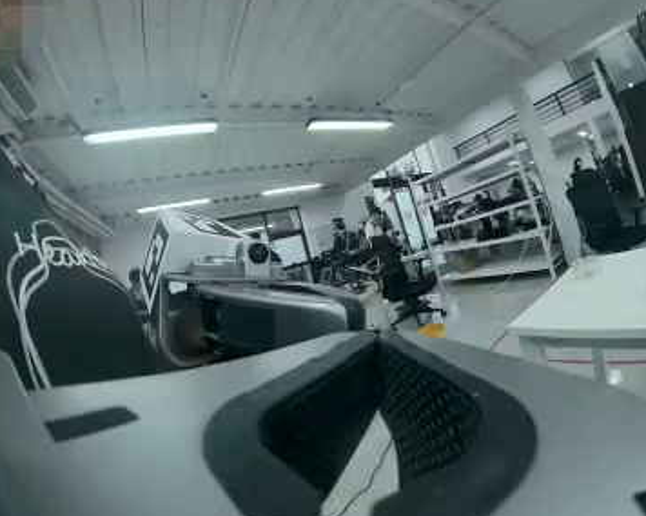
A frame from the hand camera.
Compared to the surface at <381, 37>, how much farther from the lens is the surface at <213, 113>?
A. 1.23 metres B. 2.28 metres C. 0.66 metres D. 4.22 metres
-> C.
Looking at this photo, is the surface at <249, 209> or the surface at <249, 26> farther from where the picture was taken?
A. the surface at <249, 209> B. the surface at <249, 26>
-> A.
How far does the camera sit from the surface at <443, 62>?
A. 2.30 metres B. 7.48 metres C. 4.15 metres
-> A.
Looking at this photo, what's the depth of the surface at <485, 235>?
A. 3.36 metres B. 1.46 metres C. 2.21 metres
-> A.
